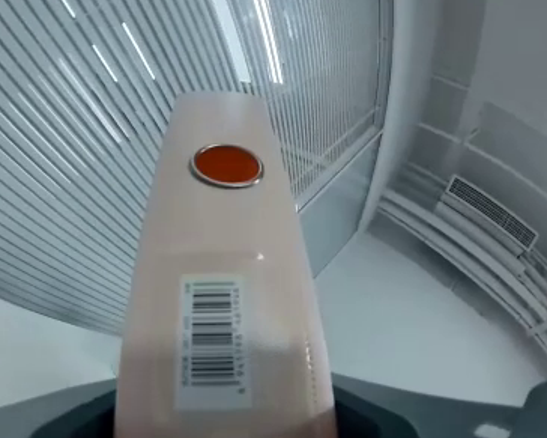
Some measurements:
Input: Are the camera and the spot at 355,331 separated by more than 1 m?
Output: yes
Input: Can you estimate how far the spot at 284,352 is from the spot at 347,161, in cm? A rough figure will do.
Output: 131 cm
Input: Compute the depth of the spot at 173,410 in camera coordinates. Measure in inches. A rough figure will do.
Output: 2 in
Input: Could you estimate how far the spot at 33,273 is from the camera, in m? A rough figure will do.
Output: 0.32 m
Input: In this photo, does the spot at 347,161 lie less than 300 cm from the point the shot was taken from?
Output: yes
